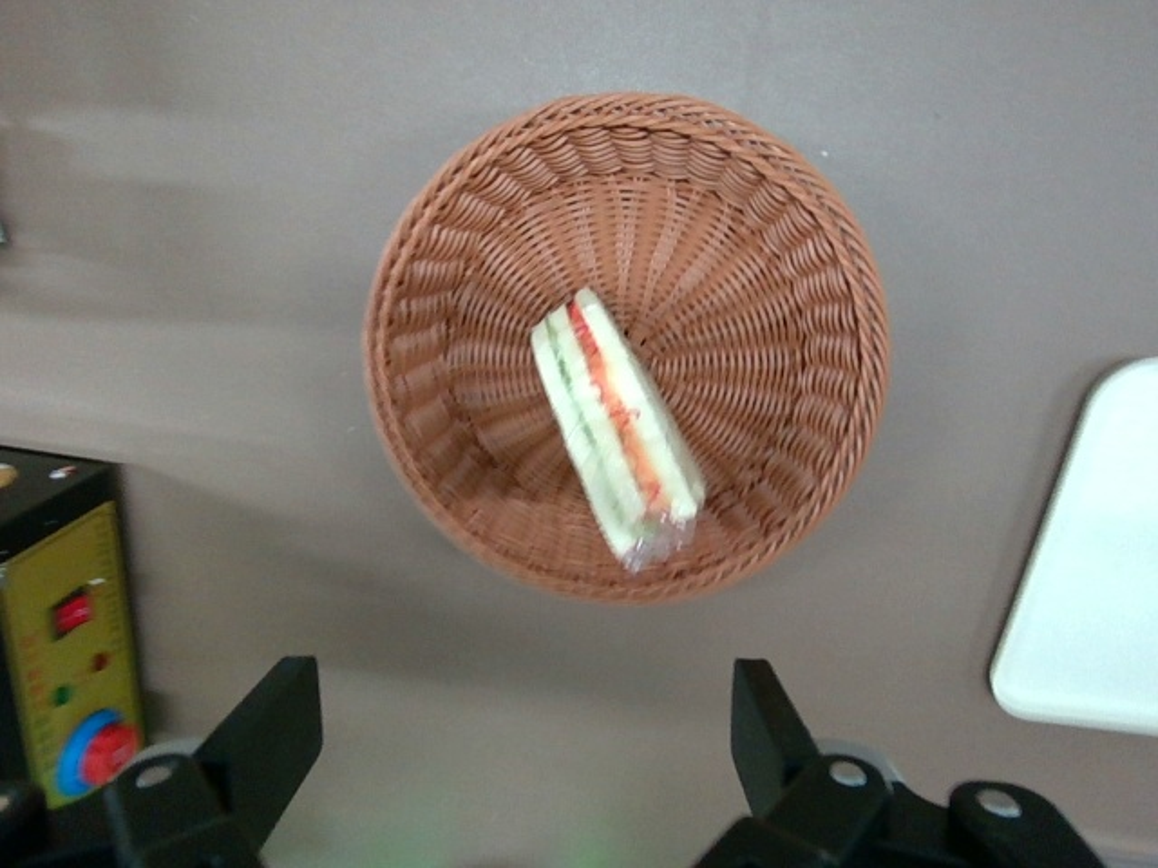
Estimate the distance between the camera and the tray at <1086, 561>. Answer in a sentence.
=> From the lens, the tray at <1086, 561> is about 0.469m away.
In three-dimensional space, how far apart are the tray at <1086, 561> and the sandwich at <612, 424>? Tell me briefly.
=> Straight-line distance, the tray at <1086, 561> to the sandwich at <612, 424>: 0.351m.
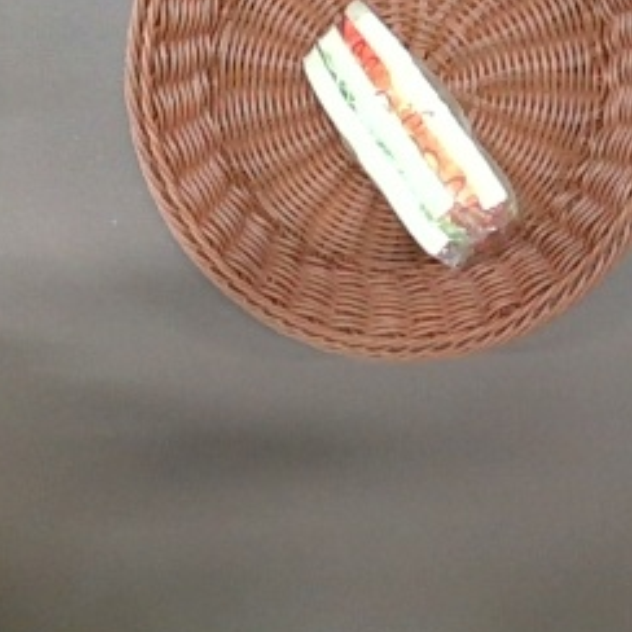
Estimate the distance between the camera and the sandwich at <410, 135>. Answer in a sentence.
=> From the lens, the sandwich at <410, 135> is about 0.491m away.
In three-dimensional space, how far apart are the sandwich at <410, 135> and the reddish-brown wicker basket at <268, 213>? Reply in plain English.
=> Straight-line distance, the sandwich at <410, 135> to the reddish-brown wicker basket at <268, 213>: 0.126m.
